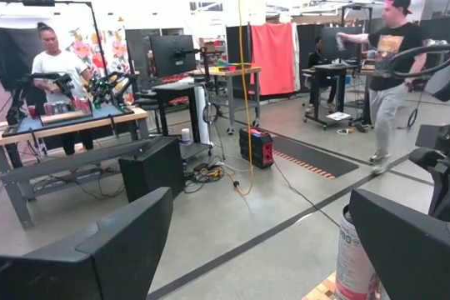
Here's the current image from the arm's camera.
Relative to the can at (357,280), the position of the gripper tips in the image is higher.
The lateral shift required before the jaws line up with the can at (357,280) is 14.7 centimetres to the right.
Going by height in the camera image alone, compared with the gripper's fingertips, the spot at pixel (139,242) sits lower.
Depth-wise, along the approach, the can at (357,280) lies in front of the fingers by 17.7 centimetres.
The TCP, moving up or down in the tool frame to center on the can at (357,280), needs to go 22.2 centimetres down.
